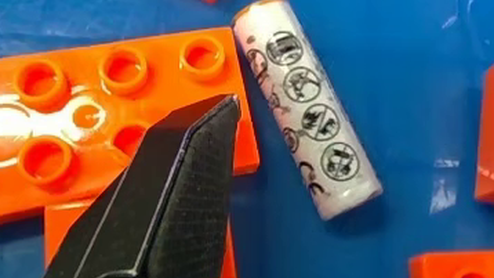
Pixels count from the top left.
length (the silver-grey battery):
0.05 meters
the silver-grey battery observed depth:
0.12 meters
